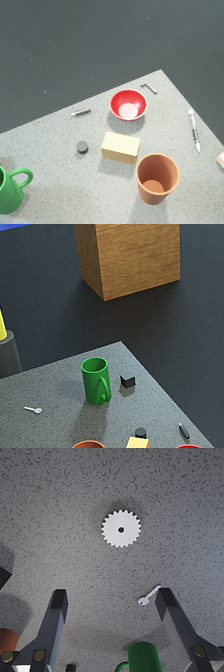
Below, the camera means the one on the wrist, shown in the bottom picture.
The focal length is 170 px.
(1) What distance along the pointing axis separates the jaws from the cap? Reply in plain English.
Solution: Only counting the approach direction, the cap is forward of the fingertip plane by 9.4 centimetres.
(2) How far do I need to slide sideways to line up with the cap? Reply in plain English.
Solution: Compared with the fingertips, the cap sits off to the side by 8.1 centimetres left.
(3) Horizontal alignment with the mug near (x=141, y=662) requires moving which way, left or right? Reply in plain English.
Solution: Measured against the claw, the mug near (x=141, y=662) lies right.
